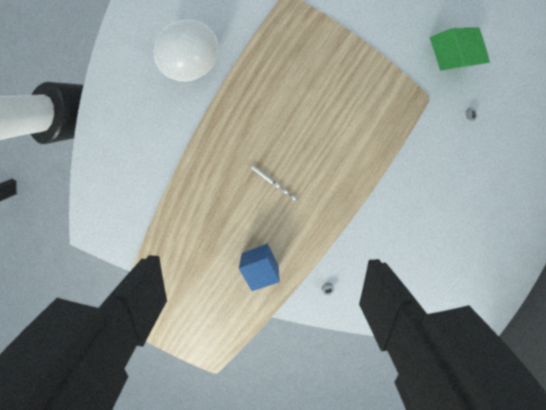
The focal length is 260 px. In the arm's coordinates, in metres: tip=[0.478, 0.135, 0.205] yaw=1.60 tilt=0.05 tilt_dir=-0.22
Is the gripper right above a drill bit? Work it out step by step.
Drill bit: pixel (272, 182)
Spot straight below the gripper: (267, 177)
Offset right in the picture ≈ 0.006 m
Offset up in the picture ≈ -0.006 m
Picture right, in the arm's axes = (cos(yaw), sin(yaw)) = (cos(1.60), sin(1.60)) = (-0.029, 1.000)
Picture up, in the arm's axes = (-sin(yaw), cos(yaw)) = (-1.000, -0.029)
Move = offset right × picture right + offset up × picture up = 0.006 × (-0.029, 1.000) + (-0.006) × (-1.000, -0.029) = (0.006, 0.006) m
New position = tip + move = (0.478, 0.135) + (0.006, 0.006) = (0.484, 0.141) m
Distance to move = √(0.006² + 0.006²) = 0.008 m
Lined up (within 0.02 m)? 0.008 < 0.02, so yes
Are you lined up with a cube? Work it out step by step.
Cube: pixel (259, 267)
Spot straight below the gripper: (267, 177)
Offset right in the picture ≈ -0.007 m
Offset up in the picture ≈ -0.099 m
Picture right, in the arm's axes = (cos(yaw), sin(yaw)) = (cos(1.60), sin(1.60)) = (-0.029, 1.000)
Picture up, in the arm's axes = (-sin(yaw), cos(yaw)) = (-1.000, -0.029)
Move = offset right × picture right + offset up × picture up = -0.007 × (-0.029, 1.000) + (-0.099) × (-1.000, -0.029) = (0.099, -0.004) m
New position = tip + move = (0.478, 0.135) + (0.099, -0.004) = (0.577, 0.131) m
Distance to move = √(0.099² + (-0.004)²) = 0.099 m
Lined up (within 0.02 m)? 0.099 ≥ 0.02, so no
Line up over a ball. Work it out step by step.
Ball: pixel (186, 50)
Spot straight below the gripper: (267, 177)
Offset right in the picture ≈ -0.074 m
Offset up in the picture ≈ 0.131 m
Picture right, in the arm's axes = (cos(yaw), sin(yaw)) = (cos(1.60), sin(1.60)) = (-0.029, 1.000)
Picture up, in the arm's axes = (-sin(yaw), cos(yaw)) = (-1.000, -0.029)
Move = offset right × picture right + offset up × picture up = -0.074 × (-0.029, 1.000) + 0.131 × (-1.000, -0.029) = (-0.129, -0.078) m
New position = tip + move = (0.478, 0.135) + (-0.129, -0.078) = (0.349, 0.057) m
Distance to move = √((-0.129)² + (-0.078)²) = 0.151 m
Lined up already (within 0.02 m)? 0.151 ≥ 0.02, so no
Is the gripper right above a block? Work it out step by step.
Block: pixel (459, 48)
Spot straight below the gripper: (267, 177)
Offset right in the picture ≈ 0.212 m
Offset up in the picture ≈ 0.169 m
Picture right, in the arm's axes = (cos(yaw), sin(yaw)) = (cos(1.60), sin(1.60)) = (-0.029, 1.000)
Picture up, in the arm's axes = (-sin(yaw), cos(yaw)) = (-1.000, -0.029)
Move = offset right × picture right + offset up × picture up = 0.212 × (-0.029, 1.000) + 0.169 × (-1.000, -0.029) = (-0.175, 0.207) m
New position = tip + move = (0.478, 0.135) + (-0.175, 0.207) = (0.303, 0.342) m
Distance to move = √((-0.175)² + 0.207²) = 0.271 m
Lined up (within 0.02 m)? 0.271 ≥ 0.02, so no
